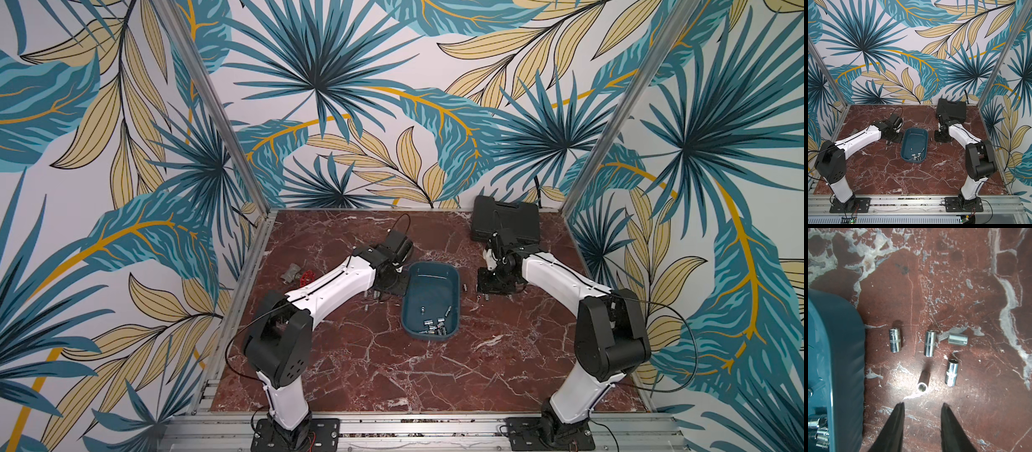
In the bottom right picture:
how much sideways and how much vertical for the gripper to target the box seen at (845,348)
left: 67 millimetres, then up: 31 millimetres
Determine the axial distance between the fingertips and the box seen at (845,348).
33 millimetres
